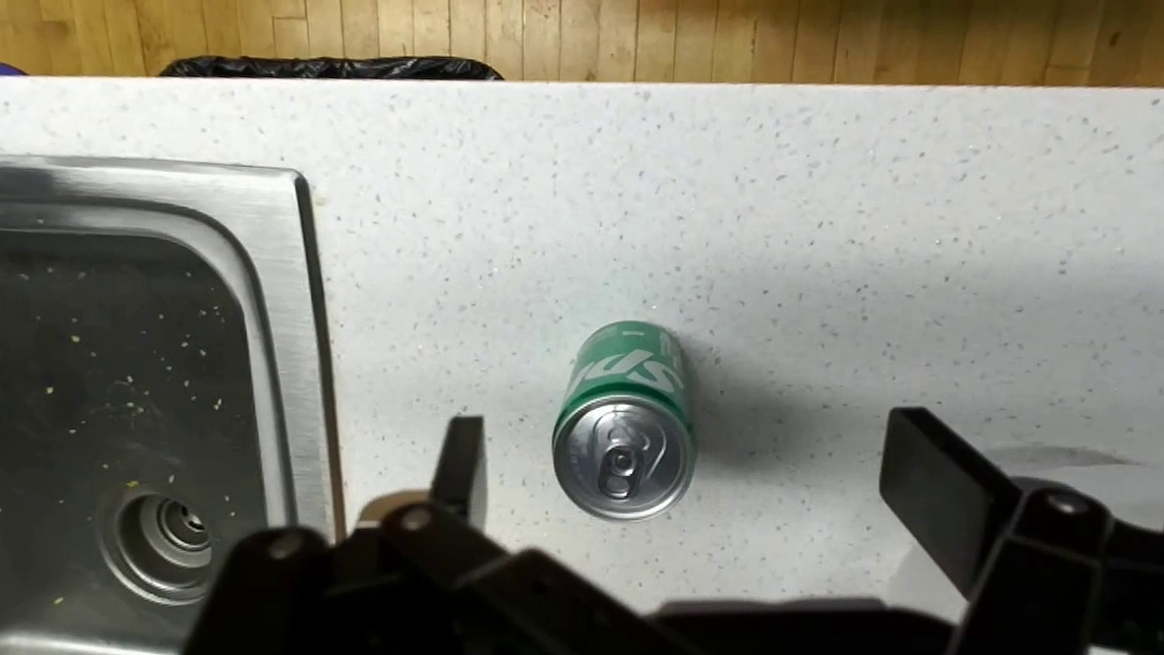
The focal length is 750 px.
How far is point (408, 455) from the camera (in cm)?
41.8
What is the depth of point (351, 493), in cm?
43.2
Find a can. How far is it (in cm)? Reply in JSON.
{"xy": [622, 433], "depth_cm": 28.8}
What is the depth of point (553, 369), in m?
0.390
